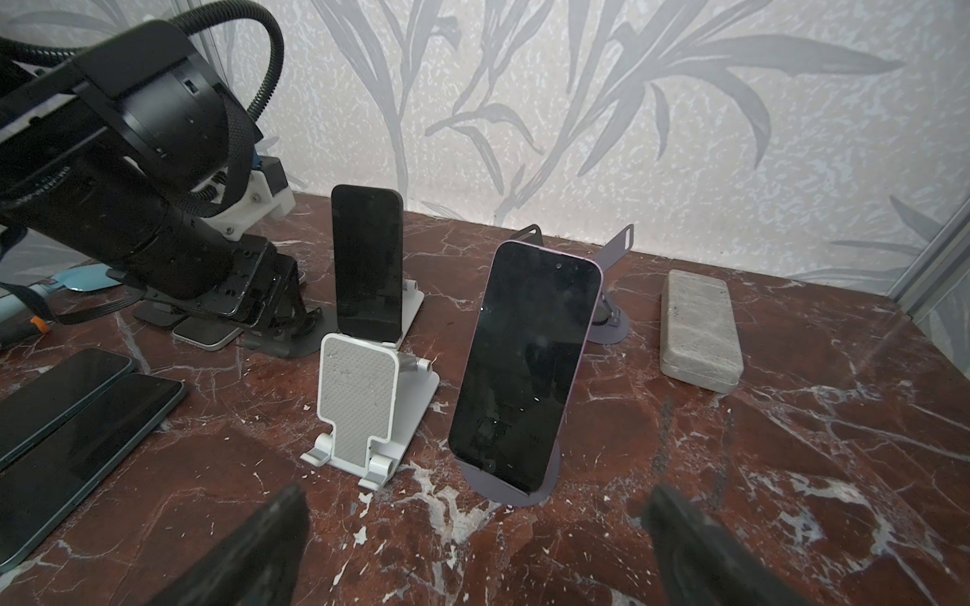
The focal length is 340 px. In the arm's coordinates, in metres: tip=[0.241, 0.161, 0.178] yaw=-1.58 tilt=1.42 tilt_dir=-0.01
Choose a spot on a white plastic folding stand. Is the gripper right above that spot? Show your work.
White plastic folding stand: pixel (419, 391)
Going straight down, the gripper lands: below the image
Gap right in the image: about -0.058 m
Gap up in the image: about 0.172 m
Image right, in the arm's axes = (cos(yaw), sin(yaw)) = (cos(-1.58), sin(-1.58)) = (-0.009, -1.000)
Image up, in the arm's axes = (-sin(yaw), cos(yaw)) = (1.000, -0.009)
Move = gap right * image right + gap up * image up = -0.058 * (-0.009, -1.000) + 0.172 * (1.000, -0.009) = (0.173, 0.056) m
New position = tip + move = (0.241, 0.161) + (0.173, 0.056) = (0.414, 0.217) m
Length of the move = sqrt(0.173^2 + 0.056^2) = 0.182 m
Lined up (within 0.02 m)? 0.182 >= 0.02, so no
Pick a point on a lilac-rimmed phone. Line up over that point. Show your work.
Lilac-rimmed phone: pixel (525, 367)
Going straight down, the gripper lands: below the image
Gap right in the image: about 0.030 m
Gap up in the image: about 0.110 m
Image right, in the arm's axes = (cos(yaw), sin(yaw)) = (cos(-1.58), sin(-1.58)) = (-0.009, -1.000)
Image up, in the arm's axes = (-sin(yaw), cos(yaw)) = (1.000, -0.009)
Move = gap right * image right + gap up * image up = 0.030 * (-0.009, -1.000) + 0.110 * (1.000, -0.009) = (0.110, -0.031) m
New position = tip + move = (0.241, 0.161) + (0.110, -0.031) = (0.351, 0.130) m
Length of the move = sqrt(0.110^2 + (-0.031)^2) = 0.114 m
Lined up already (within 0.02 m)? 0.114 >= 0.02, so no
